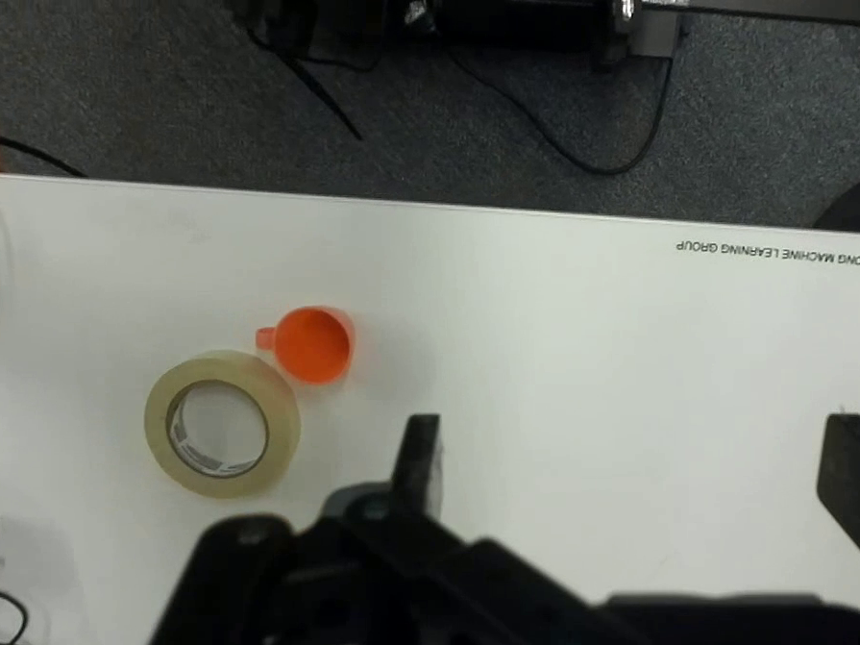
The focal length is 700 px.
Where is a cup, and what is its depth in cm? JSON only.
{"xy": [313, 346], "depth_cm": 53.6}
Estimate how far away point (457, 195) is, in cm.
127.1
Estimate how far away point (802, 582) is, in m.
0.578
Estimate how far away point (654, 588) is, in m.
0.587
